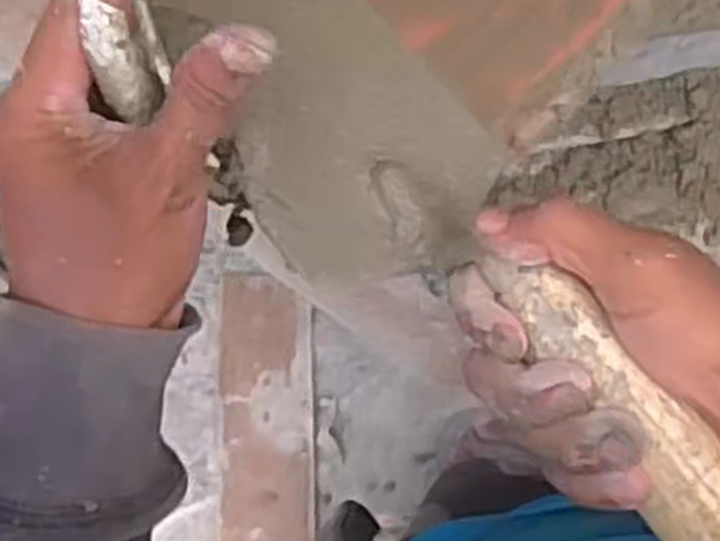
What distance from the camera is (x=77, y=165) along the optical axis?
0.338 meters

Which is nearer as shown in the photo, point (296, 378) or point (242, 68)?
point (242, 68)

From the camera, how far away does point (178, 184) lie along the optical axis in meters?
0.344

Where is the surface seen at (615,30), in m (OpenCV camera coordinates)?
(0.108, -0.102, 0.453)

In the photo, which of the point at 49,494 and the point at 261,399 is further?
the point at 261,399

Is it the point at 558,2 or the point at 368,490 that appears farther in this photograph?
the point at 368,490

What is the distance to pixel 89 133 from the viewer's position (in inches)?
13.42

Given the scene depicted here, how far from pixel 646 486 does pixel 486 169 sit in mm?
138

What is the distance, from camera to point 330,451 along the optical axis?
1.296m

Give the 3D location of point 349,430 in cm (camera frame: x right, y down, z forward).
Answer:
(-1.2, 19.0, 129.6)

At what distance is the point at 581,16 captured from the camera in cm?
46.2

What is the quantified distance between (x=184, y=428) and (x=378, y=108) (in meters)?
0.971

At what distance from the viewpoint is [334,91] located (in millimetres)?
392

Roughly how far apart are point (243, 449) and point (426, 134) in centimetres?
94.6

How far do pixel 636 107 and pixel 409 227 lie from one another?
882 millimetres

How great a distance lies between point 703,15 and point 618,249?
2.528 ft

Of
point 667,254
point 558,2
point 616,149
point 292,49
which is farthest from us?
point 616,149

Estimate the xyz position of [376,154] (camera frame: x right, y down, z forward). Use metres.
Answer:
(0.006, -0.042, 0.394)

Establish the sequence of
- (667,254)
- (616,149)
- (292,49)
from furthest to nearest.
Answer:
(616,149), (292,49), (667,254)

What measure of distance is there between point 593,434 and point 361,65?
6.35 inches

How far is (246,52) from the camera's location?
324 millimetres

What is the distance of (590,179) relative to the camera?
1240 millimetres

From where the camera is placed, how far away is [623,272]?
0.324m
